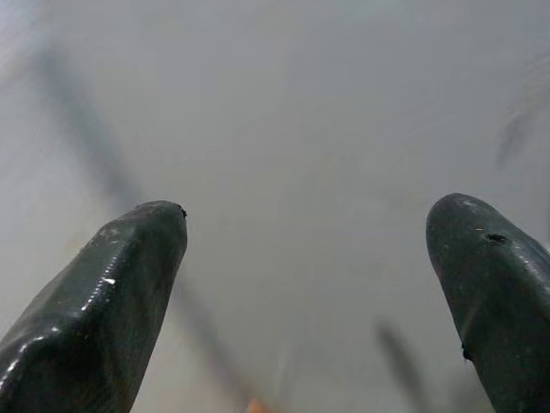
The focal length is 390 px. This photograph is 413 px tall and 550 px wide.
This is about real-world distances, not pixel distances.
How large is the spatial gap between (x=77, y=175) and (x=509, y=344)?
50.0 cm

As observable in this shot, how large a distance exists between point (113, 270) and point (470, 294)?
2.75 inches

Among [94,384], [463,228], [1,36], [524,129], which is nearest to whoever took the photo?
[94,384]

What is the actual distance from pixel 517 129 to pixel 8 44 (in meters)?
0.48

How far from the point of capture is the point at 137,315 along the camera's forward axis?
0.236 feet

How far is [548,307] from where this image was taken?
2.34 inches

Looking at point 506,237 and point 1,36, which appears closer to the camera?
point 506,237

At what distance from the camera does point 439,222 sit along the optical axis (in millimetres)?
94

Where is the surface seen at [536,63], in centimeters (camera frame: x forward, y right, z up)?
(18.8, 13.2, 7.2)

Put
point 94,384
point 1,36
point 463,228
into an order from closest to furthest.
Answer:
1. point 94,384
2. point 463,228
3. point 1,36

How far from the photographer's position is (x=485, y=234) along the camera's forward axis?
75 mm

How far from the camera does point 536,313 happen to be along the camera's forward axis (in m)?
0.06

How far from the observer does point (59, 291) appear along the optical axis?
63mm

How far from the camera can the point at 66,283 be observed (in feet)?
0.21

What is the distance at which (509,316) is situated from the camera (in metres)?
0.07

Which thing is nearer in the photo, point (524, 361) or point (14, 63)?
point (524, 361)

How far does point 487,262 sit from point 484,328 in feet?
0.04

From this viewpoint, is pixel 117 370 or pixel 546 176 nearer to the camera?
pixel 117 370

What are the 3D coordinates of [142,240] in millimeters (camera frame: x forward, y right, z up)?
(76, -26, -7)

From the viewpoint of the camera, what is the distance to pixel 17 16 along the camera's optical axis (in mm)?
406

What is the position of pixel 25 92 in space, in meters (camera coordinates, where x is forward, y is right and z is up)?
(0.421, -0.275, 0.126)

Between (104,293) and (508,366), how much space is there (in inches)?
2.82
